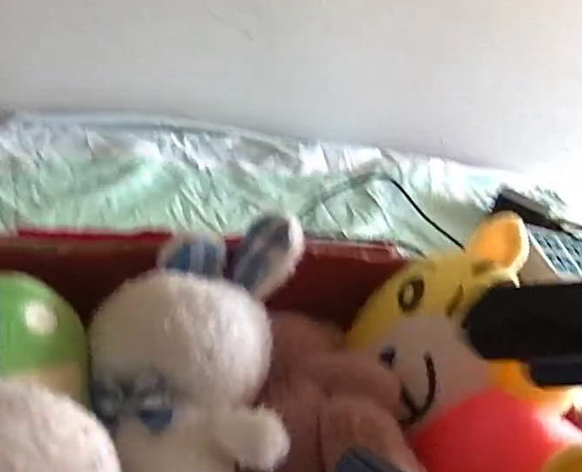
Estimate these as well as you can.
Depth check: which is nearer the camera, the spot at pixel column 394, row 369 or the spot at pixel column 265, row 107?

Should be the spot at pixel column 394, row 369.

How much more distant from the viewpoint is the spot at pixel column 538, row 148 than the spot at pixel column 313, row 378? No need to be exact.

That's about 58 centimetres.

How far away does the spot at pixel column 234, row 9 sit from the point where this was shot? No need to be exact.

It's 65 centimetres away.

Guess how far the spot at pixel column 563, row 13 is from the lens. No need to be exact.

75 centimetres or so.

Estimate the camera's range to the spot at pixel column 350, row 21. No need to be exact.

Close to 69 centimetres.

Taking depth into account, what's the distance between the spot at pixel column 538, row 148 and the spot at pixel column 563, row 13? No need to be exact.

Close to 19 centimetres.

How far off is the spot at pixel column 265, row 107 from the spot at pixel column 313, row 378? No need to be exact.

~49 centimetres

